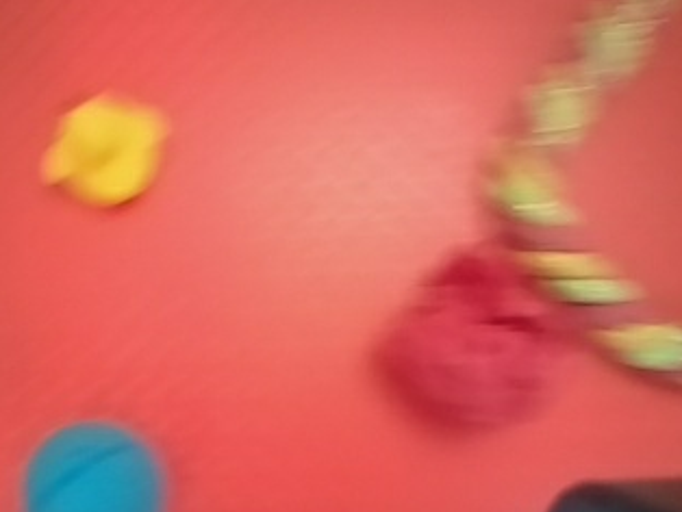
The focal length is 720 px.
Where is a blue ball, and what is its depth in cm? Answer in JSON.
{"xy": [96, 487], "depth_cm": 19.4}
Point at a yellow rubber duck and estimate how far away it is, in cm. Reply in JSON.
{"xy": [105, 150], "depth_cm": 22.0}
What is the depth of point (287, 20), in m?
0.24
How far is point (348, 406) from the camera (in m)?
0.23
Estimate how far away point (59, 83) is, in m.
0.24
